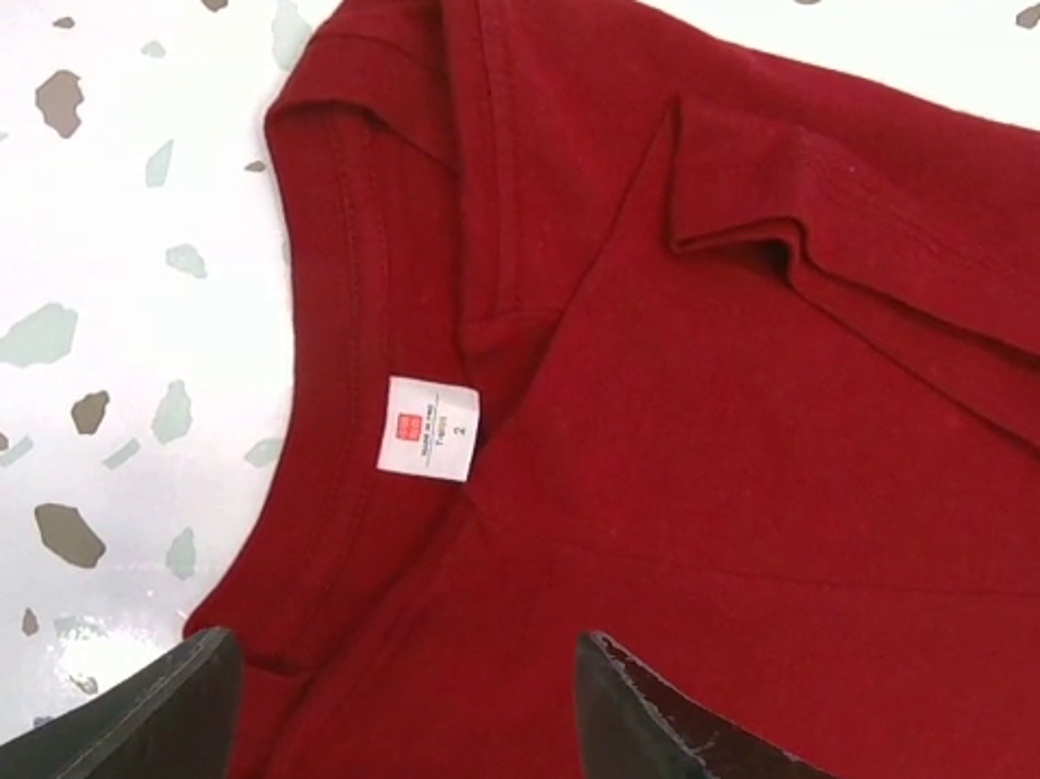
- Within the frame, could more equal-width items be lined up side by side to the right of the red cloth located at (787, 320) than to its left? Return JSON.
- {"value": "no"}
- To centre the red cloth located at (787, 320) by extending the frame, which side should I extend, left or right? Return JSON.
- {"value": "right"}
